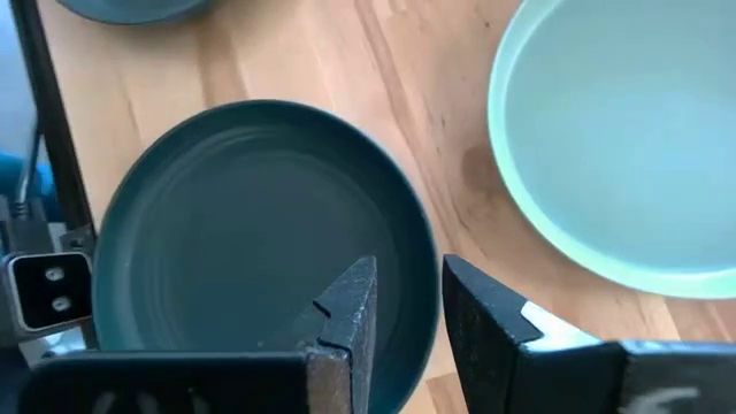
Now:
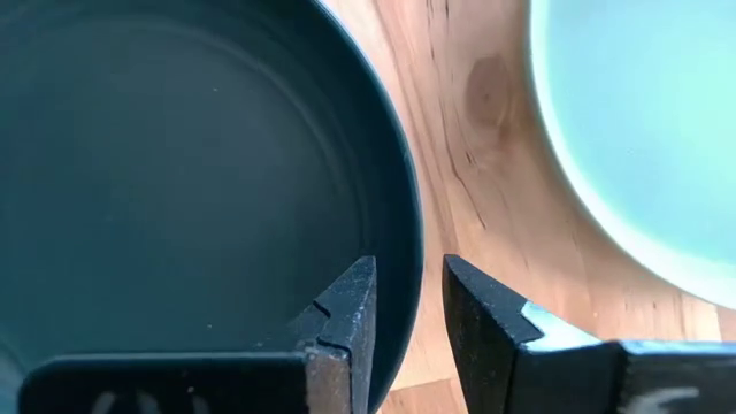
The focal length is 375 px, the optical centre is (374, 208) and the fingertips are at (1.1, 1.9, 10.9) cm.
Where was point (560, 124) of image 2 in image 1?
[524, 184]
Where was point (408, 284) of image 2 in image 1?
[429, 313]
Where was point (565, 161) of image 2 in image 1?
[524, 205]
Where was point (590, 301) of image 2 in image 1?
[570, 303]
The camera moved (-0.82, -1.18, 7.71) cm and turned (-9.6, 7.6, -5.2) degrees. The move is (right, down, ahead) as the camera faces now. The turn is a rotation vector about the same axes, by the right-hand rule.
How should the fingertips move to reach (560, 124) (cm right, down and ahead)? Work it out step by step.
Same point in image 1: (524, 184)
Lens distortion: small
Without the rotation = (524, 184) rotated by (9.6, -7.6, 5.2) degrees = (476, 133)
Shift in x = 476 - 560 = -84 px
Pixels from centre = 476 - 374 = 102 px
Depth = (focal length × move right - pixels from centre × move ahead) / shift = (375 × (-0.82) - 102 × 7.71) / (-84) = (-307.5 - 786.42) / (-84) = -1093.92 / (-84) = 13.0 cm
Right of the camera = (x - centre x) × depth / focal length = (560 - 374) × 13.0 / 375 = 6.4 cm
Down from the camera = (y - centre y) × depth / focal length = (124 - 208) × 13.0 / 375 = -2.9 cm
Offset = (right, down, depth) - fingertips = (6.4, -2.9, 13.0) - (1.1, 1.9, 10.9) = (5.3, -4.8, 2.1) cm
If I closed now, would that point be between the fingertips? no
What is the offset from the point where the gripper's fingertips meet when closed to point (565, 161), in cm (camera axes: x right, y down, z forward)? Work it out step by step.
Same point in image 1: (524, 205)
Lens distortion: small
Without the rotation = (524, 205) rotated by (9.6, -7.6, 5.2) degrees = (473, 154)
Shift in x = 473 - 565 = -92 px
Pixels from centre = 473 - 374 = 99 px
Depth = (focal length × move right - pixels from centre × move ahead) / shift = (375 × (-0.82) - 99 × 7.71) / (-92) = (-307.5 - 763.29) / (-92) = -1070.79 / (-92) = 11.6 cm
Right of the camera = (x - centre x) × depth / focal length = (565 - 374) × 11.6 / 375 = 5.9 cm
Down from the camera = (y - centre y) × depth / focal length = (161 - 208) × 11.6 / 375 = -1.5 cm
Offset = (right, down, depth) - fingertips = (5.9, -1.5, 11.6) - (1.1, 1.9, 10.9) = (4.8, -3.4, 0.7) cm
If I closed now, would that point be between the fingertips? no
